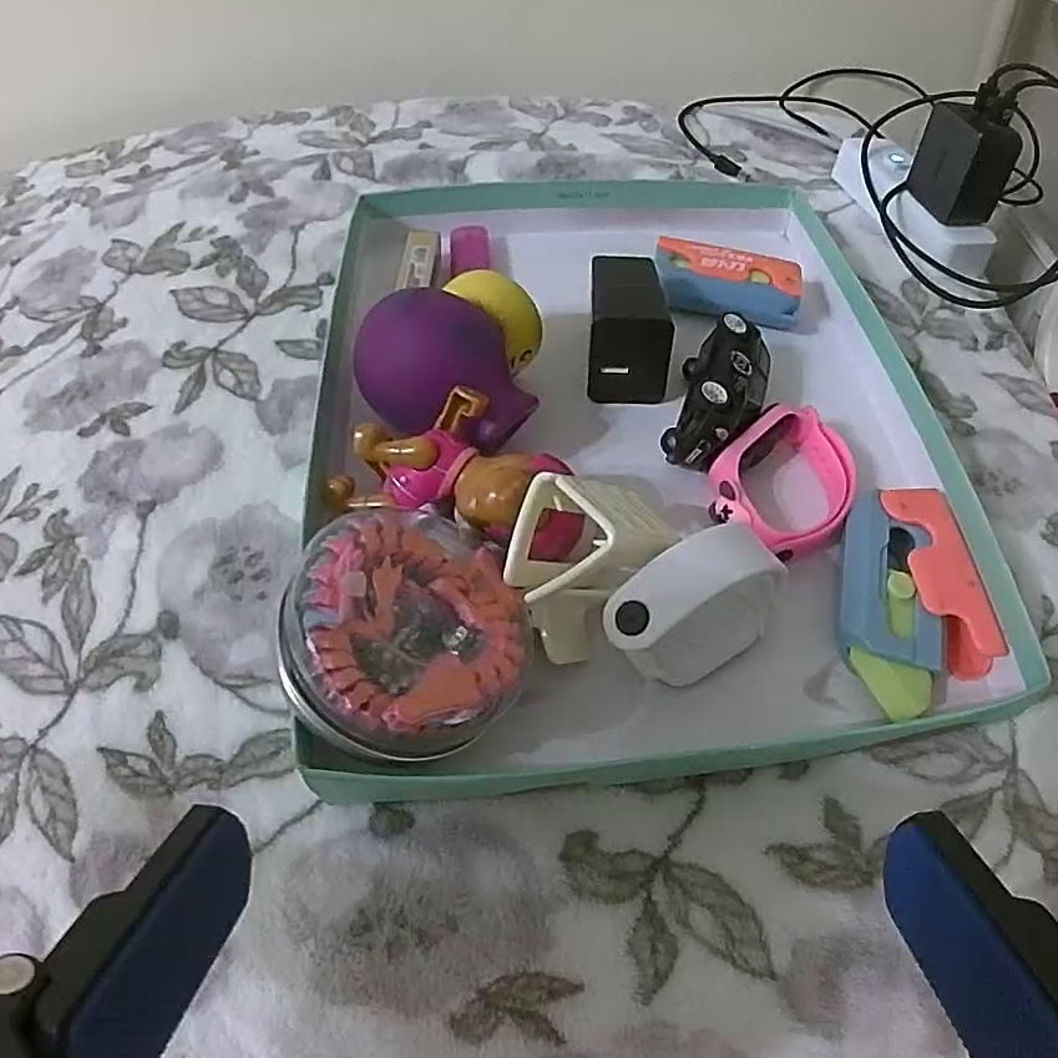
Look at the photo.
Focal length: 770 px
If the black toy car's image x-coordinate (increasing rightward) were mistakenly reported using the purple ball toy's, would the value be too large or too small? Answer: too small
Would moving the purple ball toy a bit to the left, as the camera sees it, bring it sideways closer to the pink watch? Answer: no
Would it be wrong to say the black toy car is in the left half of the picture? Answer: yes
Scanning sideways across the image, starting from which edge, left or right, would the pink watch turn up sooner? Answer: right
